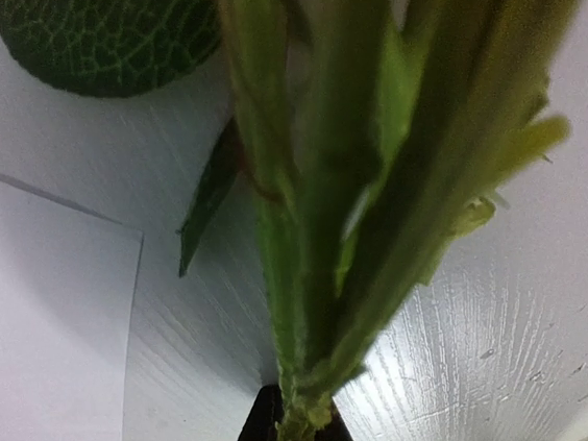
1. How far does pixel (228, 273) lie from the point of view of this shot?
65 mm
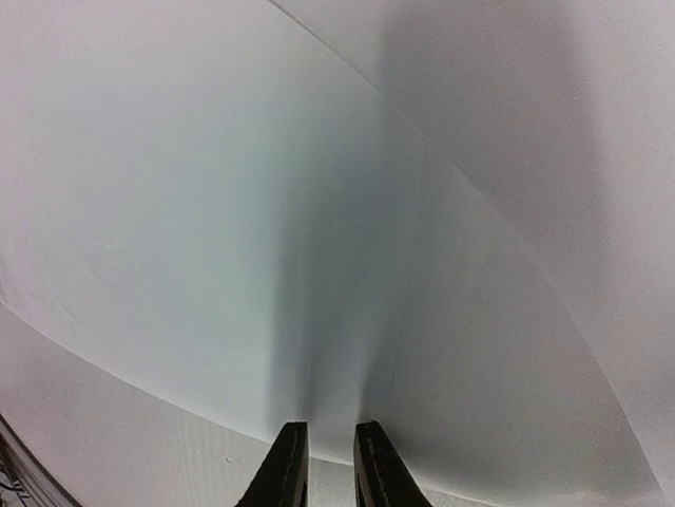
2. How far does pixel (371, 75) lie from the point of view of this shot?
83 mm
